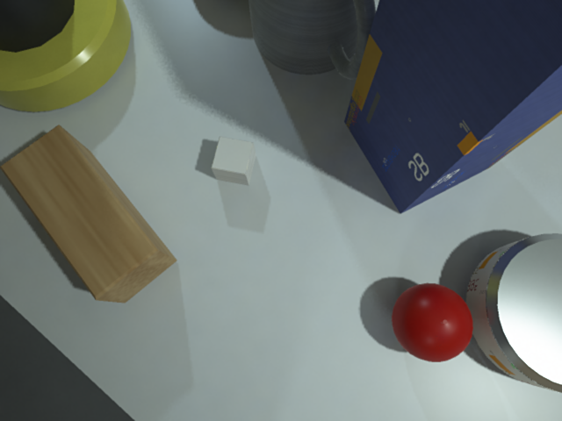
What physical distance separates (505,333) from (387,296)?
0.066 meters

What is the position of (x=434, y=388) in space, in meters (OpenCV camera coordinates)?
(0.090, 0.105, 0.242)

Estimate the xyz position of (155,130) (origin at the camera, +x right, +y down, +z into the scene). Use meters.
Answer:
(-0.087, -0.056, 0.287)

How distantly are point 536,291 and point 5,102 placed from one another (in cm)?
34.9

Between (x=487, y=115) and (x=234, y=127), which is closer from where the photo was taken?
(x=487, y=115)

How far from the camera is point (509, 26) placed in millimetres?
120

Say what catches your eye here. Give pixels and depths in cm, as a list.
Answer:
- block (88,217): 22.7 cm

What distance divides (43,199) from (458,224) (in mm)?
251

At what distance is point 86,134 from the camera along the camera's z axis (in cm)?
28.7

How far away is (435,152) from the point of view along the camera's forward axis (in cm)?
19.2

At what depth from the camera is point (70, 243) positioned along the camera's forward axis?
223 millimetres

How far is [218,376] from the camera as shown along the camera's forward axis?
0.245m

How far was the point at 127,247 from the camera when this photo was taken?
0.728 ft

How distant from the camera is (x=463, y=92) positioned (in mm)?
154

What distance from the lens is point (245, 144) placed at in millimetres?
259

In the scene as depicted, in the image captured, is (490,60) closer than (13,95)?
Yes

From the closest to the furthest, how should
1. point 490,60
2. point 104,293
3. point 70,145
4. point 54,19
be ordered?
1. point 490,60
2. point 104,293
3. point 70,145
4. point 54,19

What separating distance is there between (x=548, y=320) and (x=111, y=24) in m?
0.317
